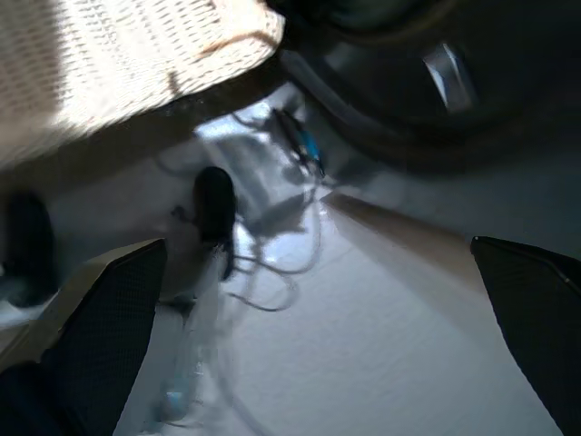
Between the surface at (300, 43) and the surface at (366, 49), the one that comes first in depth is the surface at (366, 49).
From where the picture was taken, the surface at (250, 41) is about 276 mm away.
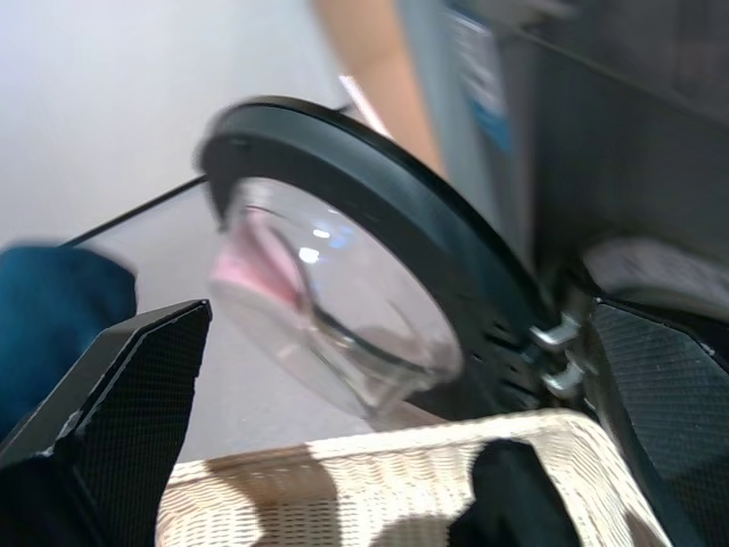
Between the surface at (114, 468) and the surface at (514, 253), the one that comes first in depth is the surface at (114, 468).
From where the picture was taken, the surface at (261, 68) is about 1657 mm away.
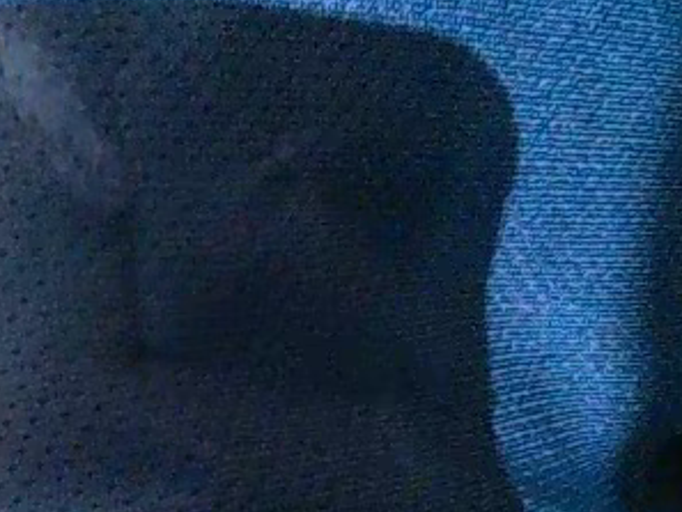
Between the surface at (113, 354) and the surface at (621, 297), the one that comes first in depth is the surface at (113, 354).
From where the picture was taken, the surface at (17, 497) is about 71 mm away.
